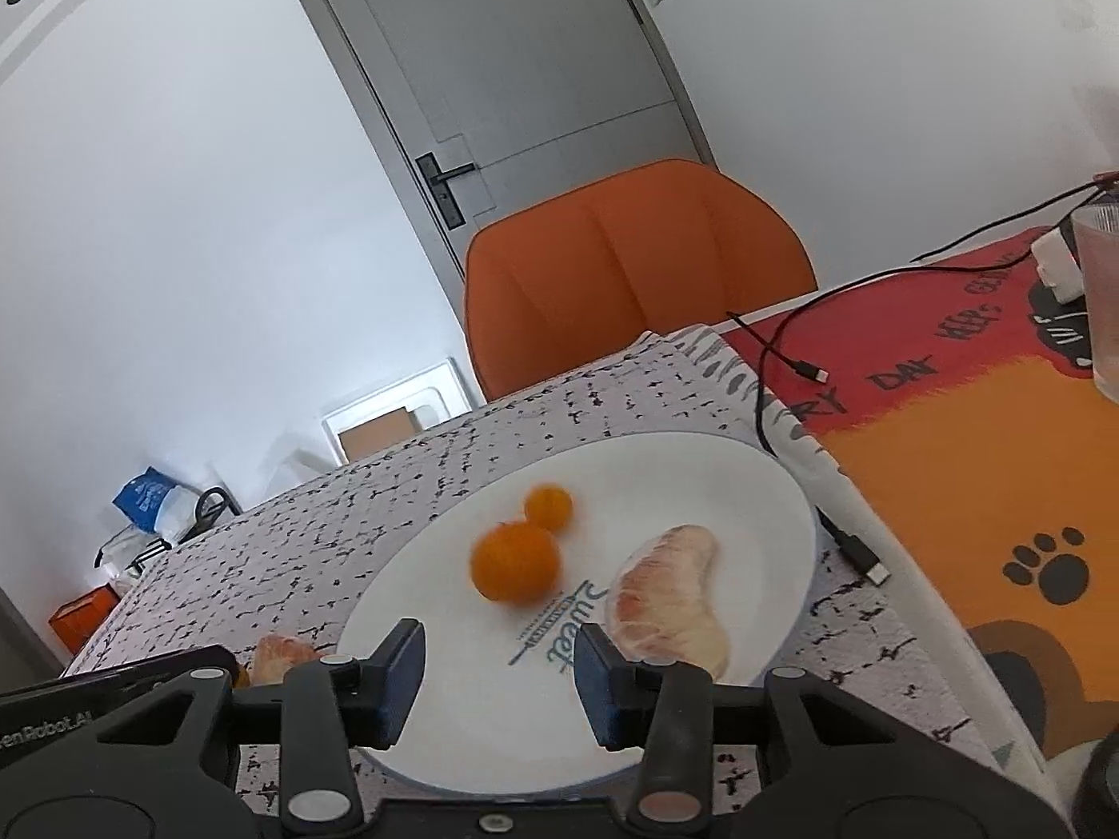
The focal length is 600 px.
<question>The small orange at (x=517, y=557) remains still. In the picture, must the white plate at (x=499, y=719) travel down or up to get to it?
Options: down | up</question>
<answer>up</answer>
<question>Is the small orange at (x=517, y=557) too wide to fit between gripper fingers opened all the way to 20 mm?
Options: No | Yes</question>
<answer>Yes</answer>
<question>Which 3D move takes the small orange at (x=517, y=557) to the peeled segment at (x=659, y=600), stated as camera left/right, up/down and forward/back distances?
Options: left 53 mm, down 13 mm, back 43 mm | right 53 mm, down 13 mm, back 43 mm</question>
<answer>right 53 mm, down 13 mm, back 43 mm</answer>
